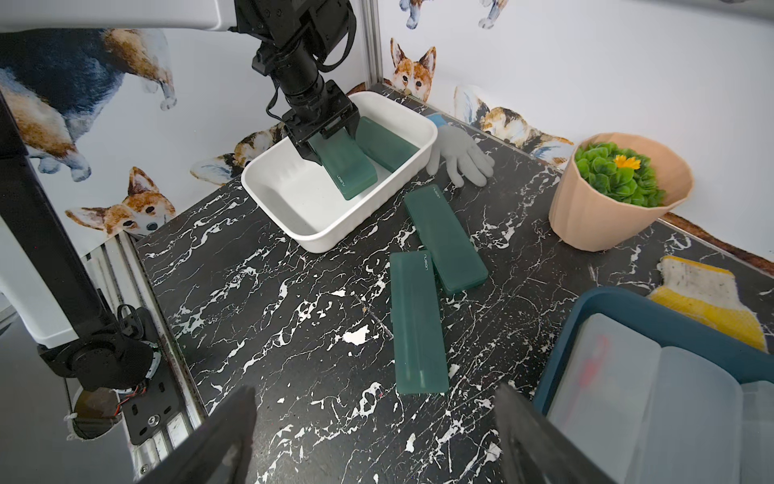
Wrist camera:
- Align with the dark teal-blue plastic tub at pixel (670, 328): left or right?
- Right, that's it.
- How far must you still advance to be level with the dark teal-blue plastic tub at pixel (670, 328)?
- Estimated 18.1 centimeters.
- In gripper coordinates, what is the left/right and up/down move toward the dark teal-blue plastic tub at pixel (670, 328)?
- Go 34.1 centimeters to the right and 13.3 centimeters down.
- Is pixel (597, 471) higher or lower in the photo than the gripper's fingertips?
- In the photo, pixel (597, 471) appears lower than the gripper's fingertips.
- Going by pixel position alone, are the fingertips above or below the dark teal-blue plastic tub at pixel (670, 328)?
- In the image, the fingertips are below the dark teal-blue plastic tub at pixel (670, 328).
